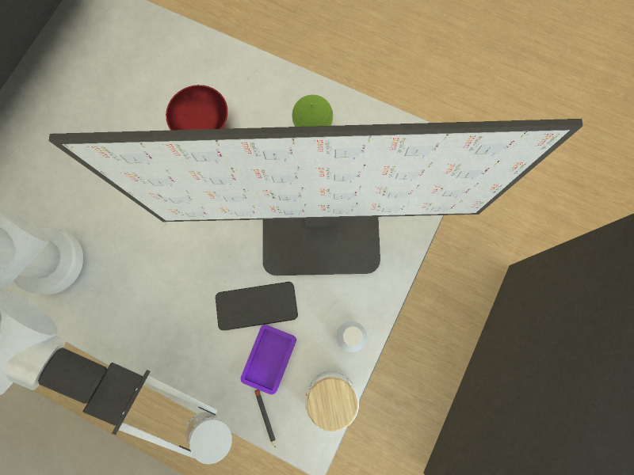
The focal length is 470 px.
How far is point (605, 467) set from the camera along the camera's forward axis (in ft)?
2.170

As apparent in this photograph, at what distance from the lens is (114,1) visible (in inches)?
39.85

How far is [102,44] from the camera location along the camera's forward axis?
3.246 feet

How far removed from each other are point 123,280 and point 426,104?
124.3cm

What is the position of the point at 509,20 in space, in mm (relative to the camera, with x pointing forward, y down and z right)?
(1748, -817, 725)

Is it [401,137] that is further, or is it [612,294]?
[612,294]

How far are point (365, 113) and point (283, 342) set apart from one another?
0.478 m

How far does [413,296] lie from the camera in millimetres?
1535

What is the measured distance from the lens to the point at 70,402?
4.894ft

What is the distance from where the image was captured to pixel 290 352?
82.6 centimetres

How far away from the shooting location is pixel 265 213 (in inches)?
29.32

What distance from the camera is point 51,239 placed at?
0.863 m

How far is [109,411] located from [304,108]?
59.1 centimetres

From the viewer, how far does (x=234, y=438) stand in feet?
4.772

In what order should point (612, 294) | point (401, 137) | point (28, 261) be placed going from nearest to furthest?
point (401, 137)
point (28, 261)
point (612, 294)

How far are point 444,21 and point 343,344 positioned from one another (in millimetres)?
1480

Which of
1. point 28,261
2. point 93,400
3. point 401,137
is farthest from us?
point 28,261

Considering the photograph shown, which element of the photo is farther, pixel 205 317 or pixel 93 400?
pixel 205 317

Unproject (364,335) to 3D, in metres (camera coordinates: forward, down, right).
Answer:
(0.746, 0.157, 0.076)

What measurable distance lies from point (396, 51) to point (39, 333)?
60.54 inches

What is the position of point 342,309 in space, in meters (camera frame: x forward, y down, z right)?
(0.855, 0.133, 0.047)

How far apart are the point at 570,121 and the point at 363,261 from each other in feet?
1.529

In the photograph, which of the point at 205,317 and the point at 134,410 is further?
the point at 134,410
